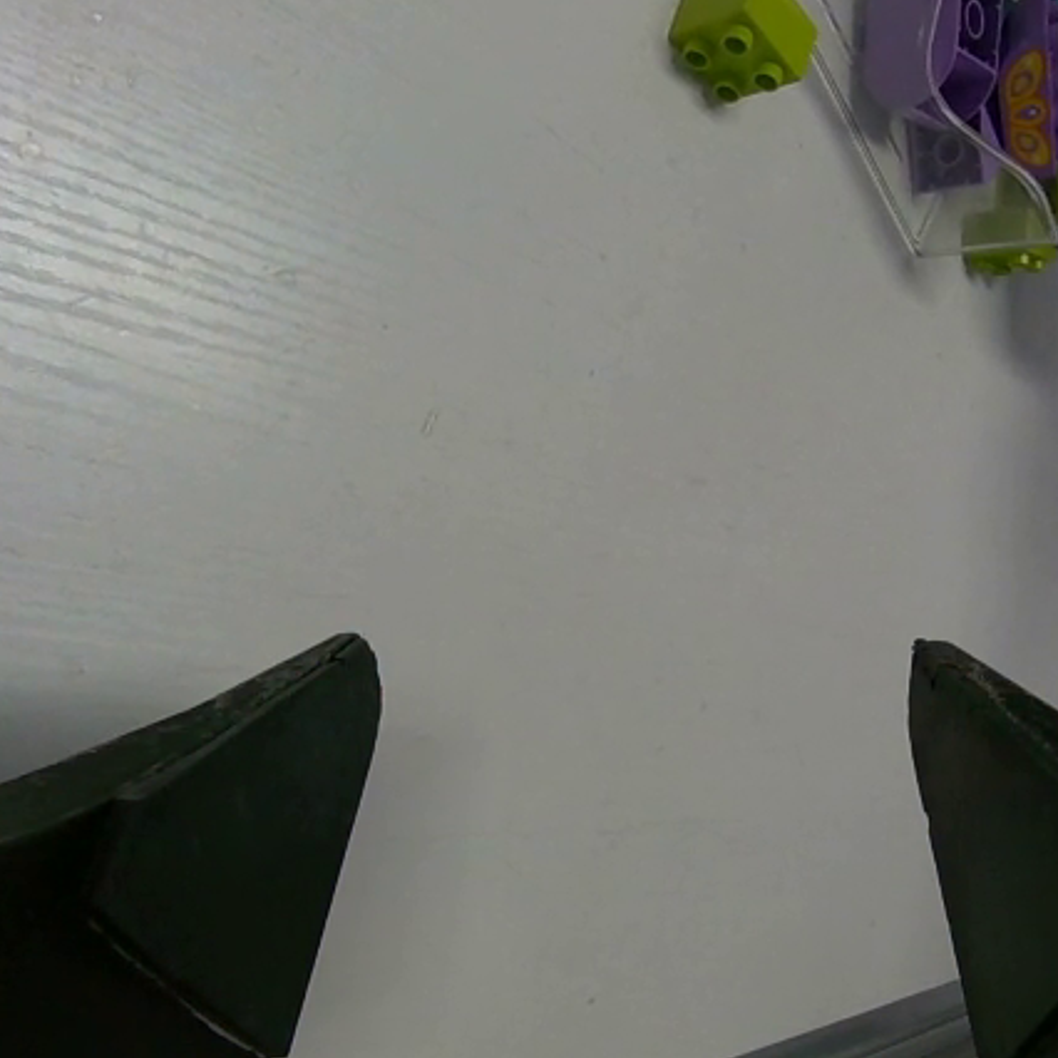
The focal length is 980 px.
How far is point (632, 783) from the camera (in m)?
0.317
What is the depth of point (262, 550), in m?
0.224
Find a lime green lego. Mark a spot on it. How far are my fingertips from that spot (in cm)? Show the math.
Where the fingertips would meet: at (639, 660), depth ≈ 14.9 cm
Lime green lego: at (738, 31), depth ≈ 28.6 cm
Forward = object depth - fingertip depth = 28.6 - 14.9 = 13.7 cm
Right of the fingertips ≈ 2.4 cm
Down from the fingertips ≈ -17.0 cm
Distance = √(forward² + right² + down²) = √(13.7² + 2.4² + (-17.0)²) = 22.0 cm
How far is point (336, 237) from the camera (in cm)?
23.0
